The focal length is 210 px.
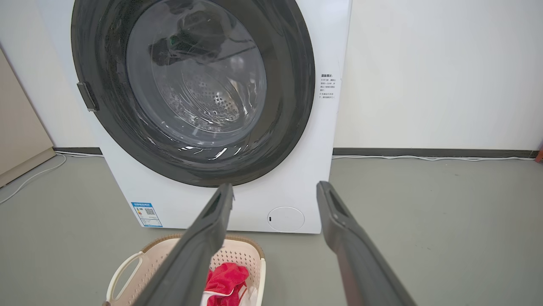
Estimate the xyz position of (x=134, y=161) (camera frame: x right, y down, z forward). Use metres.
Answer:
(-0.372, 0.023, 0.562)

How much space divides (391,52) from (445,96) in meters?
0.298

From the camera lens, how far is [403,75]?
0.768 meters

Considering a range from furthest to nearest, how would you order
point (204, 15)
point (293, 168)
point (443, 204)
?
1. point (443, 204)
2. point (293, 168)
3. point (204, 15)

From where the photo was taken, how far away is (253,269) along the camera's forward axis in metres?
0.501

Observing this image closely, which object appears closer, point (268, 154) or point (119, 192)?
point (268, 154)

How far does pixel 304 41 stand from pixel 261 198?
16.02 inches

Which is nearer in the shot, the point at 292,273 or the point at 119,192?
the point at 292,273

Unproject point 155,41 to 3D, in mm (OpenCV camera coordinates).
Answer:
(-241, -233, 425)

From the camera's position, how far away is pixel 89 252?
0.654m

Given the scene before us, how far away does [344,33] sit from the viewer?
36.9 cm

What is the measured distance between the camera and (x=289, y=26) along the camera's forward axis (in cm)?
35.2

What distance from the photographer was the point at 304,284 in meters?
0.538

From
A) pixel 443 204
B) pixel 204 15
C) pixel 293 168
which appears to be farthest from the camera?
pixel 443 204

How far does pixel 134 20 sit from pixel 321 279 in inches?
28.53

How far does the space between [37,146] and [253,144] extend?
139.3 centimetres

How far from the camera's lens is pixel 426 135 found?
2.955 ft

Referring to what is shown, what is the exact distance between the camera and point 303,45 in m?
0.365

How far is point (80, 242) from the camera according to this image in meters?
0.686

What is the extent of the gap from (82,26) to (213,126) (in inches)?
12.18

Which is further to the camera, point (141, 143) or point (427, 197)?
point (427, 197)

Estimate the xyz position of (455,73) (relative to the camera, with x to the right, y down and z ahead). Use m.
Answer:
(0.685, -0.296, 0.749)

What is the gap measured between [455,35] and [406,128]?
0.369 metres
